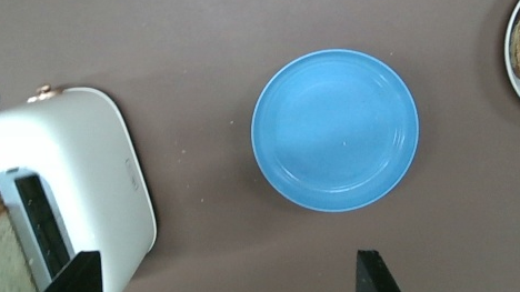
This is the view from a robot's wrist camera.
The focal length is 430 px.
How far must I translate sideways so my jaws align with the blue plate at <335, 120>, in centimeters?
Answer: Approximately 10.4 cm to the right.
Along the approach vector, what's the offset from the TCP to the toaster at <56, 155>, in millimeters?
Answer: About 223 mm, forward only.
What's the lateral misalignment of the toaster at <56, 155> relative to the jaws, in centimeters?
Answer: Roughly 17.3 cm to the left for the toaster at <56, 155>.
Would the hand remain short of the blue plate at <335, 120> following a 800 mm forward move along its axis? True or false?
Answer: False.
